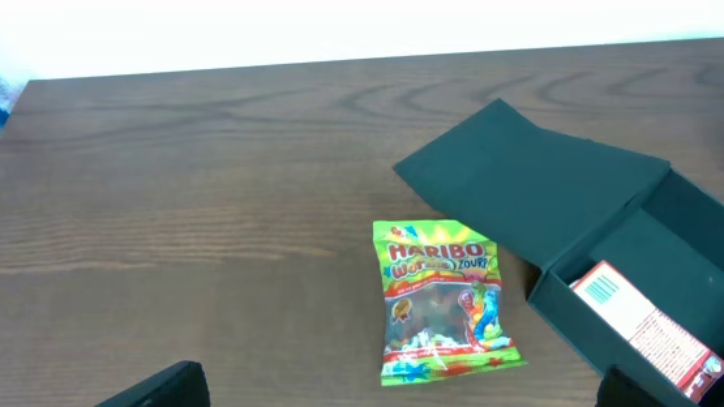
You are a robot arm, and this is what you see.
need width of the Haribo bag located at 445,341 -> About 0.120 metres.
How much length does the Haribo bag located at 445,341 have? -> 0.168 metres or so.
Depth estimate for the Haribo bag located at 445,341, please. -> The camera is 0.414 metres from the Haribo bag located at 445,341.
